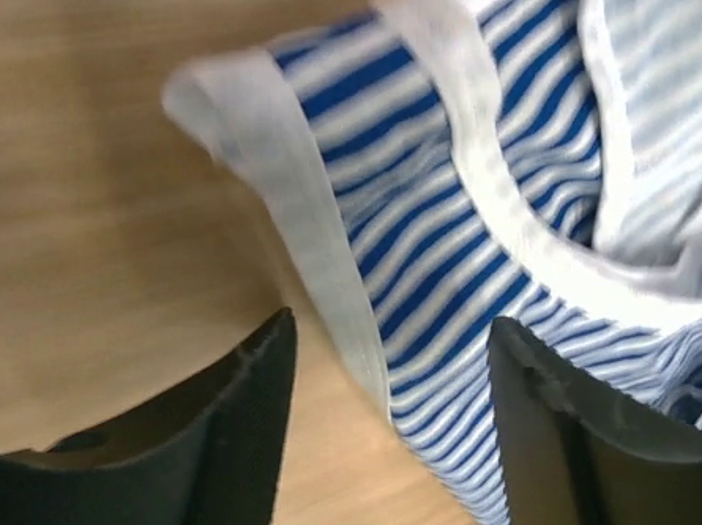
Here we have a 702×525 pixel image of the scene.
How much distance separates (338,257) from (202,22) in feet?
0.180

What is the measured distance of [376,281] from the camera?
0.483 feet

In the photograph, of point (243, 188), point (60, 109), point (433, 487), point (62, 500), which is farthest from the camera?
point (433, 487)

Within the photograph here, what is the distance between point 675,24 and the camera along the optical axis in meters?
0.145

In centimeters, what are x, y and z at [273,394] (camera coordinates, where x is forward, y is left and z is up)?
(11.8, 1.4, -2.5)

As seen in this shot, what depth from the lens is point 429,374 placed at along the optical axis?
16.4cm

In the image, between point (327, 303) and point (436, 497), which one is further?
point (436, 497)

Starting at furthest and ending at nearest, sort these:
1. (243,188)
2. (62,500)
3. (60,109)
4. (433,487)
(433,487) > (243,188) > (60,109) > (62,500)

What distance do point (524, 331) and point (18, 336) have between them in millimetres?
102

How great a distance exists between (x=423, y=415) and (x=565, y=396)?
0.086 m

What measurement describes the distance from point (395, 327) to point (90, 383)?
70 mm

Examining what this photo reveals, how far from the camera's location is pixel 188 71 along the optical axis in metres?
0.117

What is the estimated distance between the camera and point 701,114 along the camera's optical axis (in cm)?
16.0

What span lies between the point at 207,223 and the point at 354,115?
0.040 m

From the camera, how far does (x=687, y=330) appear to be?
194 mm

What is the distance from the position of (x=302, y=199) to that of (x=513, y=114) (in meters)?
0.056

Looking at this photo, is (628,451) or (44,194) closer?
(628,451)

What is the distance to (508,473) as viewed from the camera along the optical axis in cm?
11.3

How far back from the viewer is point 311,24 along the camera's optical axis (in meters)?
0.123

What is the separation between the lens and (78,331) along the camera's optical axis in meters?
0.134

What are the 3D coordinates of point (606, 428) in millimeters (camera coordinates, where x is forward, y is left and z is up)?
(76, -32, -21)

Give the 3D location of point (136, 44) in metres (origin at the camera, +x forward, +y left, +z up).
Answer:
(0.113, 0.038, 0.039)

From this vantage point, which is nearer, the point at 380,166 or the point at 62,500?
the point at 62,500
